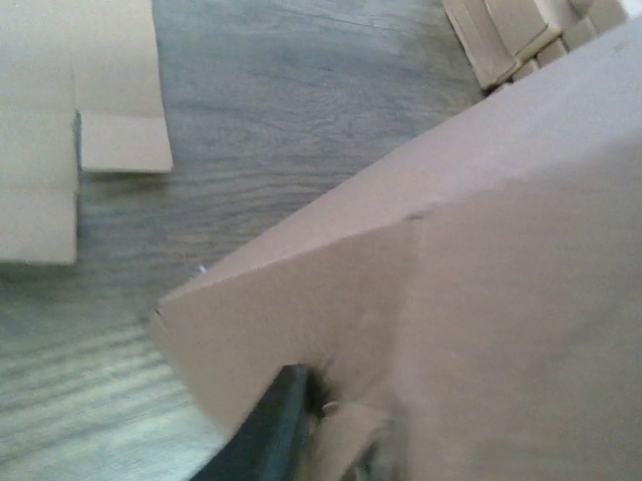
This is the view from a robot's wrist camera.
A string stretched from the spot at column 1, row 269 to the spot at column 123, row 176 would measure 9cm.
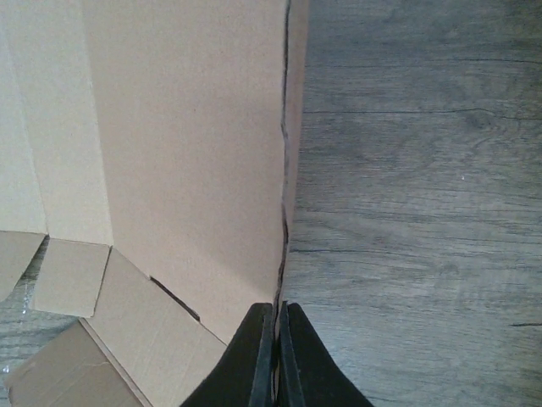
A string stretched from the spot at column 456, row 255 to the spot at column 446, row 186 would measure 5cm.
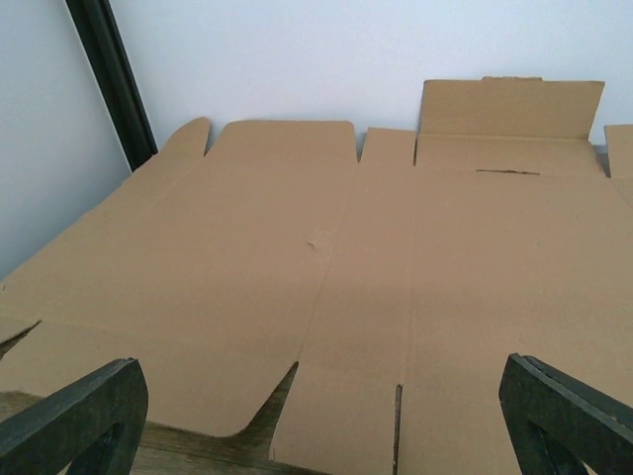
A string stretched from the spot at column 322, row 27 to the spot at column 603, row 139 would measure 34cm.
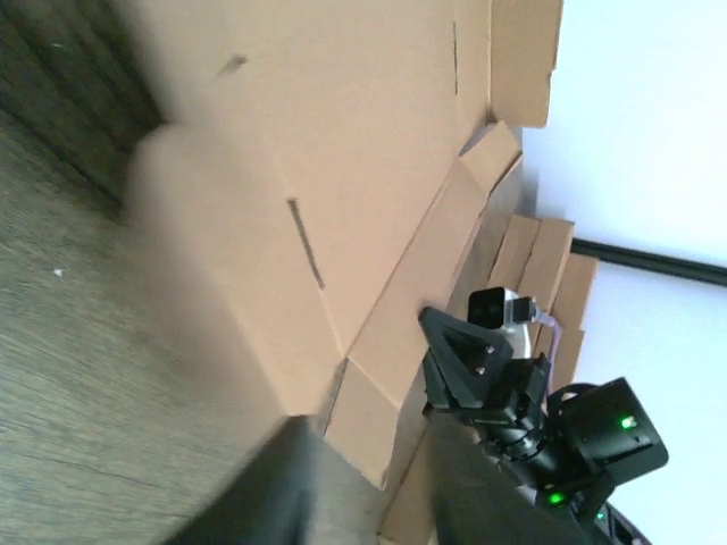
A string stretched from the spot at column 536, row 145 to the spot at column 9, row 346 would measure 81cm.
